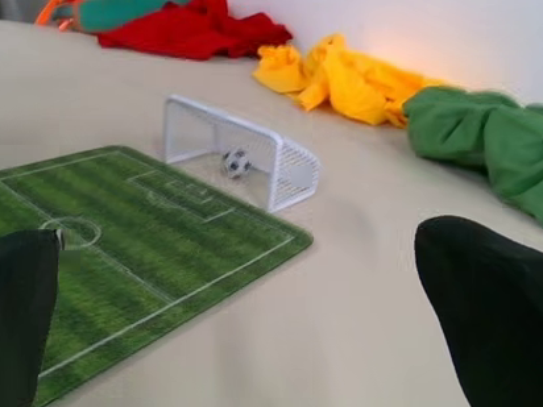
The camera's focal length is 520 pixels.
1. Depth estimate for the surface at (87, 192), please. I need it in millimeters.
337
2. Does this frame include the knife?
No
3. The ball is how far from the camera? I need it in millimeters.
417
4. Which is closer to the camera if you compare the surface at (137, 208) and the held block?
No held block in this image
